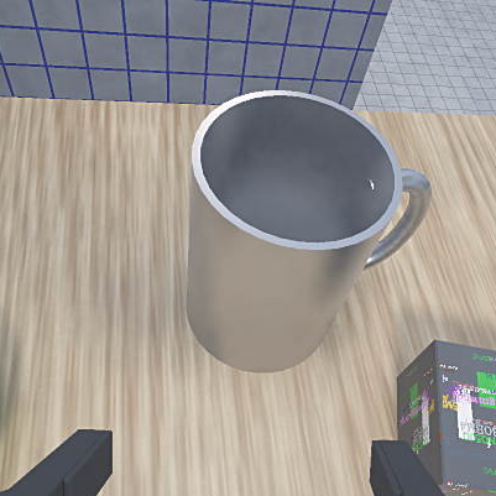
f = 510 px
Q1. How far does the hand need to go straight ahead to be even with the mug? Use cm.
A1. 12.4

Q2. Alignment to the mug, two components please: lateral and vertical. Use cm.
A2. 1.6 right and 8.2 up

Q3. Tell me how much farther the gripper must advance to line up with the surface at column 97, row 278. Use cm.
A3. 13.4

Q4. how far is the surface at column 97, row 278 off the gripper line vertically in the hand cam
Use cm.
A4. 3.8 up

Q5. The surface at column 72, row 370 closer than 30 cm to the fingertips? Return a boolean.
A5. true

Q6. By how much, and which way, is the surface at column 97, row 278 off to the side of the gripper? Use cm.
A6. 8.8 left

